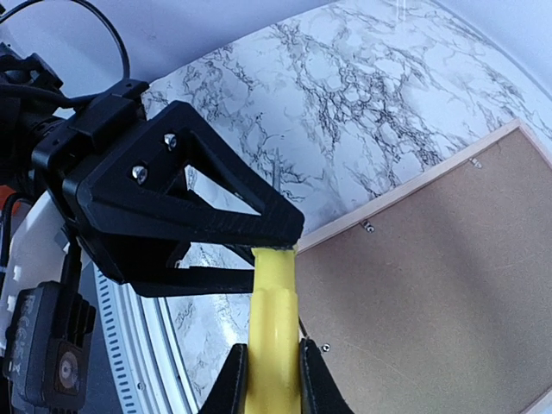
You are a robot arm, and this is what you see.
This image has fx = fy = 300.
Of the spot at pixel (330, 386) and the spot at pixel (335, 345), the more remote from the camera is the spot at pixel (335, 345).
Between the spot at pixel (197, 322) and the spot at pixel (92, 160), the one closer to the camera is the spot at pixel (92, 160).
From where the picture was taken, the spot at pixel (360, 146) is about fifteen inches away.
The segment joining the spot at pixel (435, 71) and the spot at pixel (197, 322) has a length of twenty-one inches.
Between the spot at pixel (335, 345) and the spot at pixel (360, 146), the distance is ten inches.
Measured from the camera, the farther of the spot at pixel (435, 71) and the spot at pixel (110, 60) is the spot at pixel (110, 60).
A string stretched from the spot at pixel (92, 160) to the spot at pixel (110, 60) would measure twenty-four inches.
